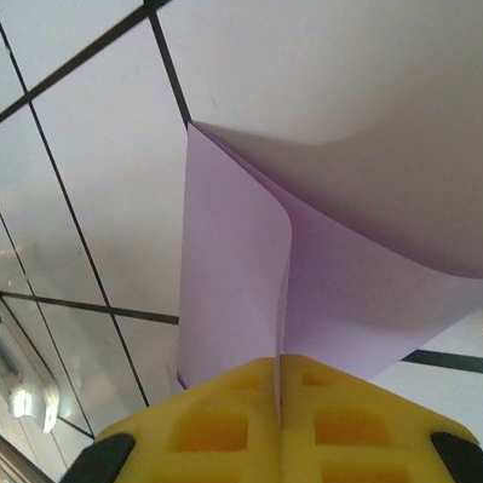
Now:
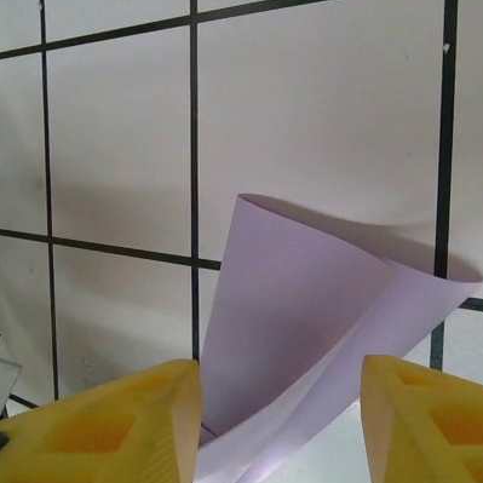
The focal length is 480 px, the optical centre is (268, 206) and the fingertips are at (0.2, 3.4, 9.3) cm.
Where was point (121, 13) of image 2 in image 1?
[79, 34]
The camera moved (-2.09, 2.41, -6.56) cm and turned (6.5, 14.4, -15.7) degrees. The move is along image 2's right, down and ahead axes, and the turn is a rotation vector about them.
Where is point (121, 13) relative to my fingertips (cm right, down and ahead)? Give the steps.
In image 1: (79, 34)
Lens distortion: small
Without the rotation = (79, 34) rotated by (-6.5, -14.4, 15.7) degrees = (-11, 10)
Shift in x = -11 − 121 = -132 px
Pixels from centre = -11 − 268 = -279 px
Depth = (focal length × move right − pixels from centre × move ahead) / shift = (480 × (-2.09) − (-279) × (-6.56)) / (-132) = (-1003.2 − 1830.24) / (-132) = -2833.44 / (-132) = 21.5 cm
Right of the camera = (x − centre x) × depth / focal length = (121 − 268) × 21.5 / 480 = -6.6 cm
Down from the camera = (y − centre y) × depth / focal length = (13 − 206) × 21.5 / 480 = -8.6 cm
Offset = (right, down, depth) − fingertips = (-6.6, -8.6, 21.5) − (0.2, 3.4, 9.3) = (-6.8, -12.0, 12.2) cm
Between the fingers? no
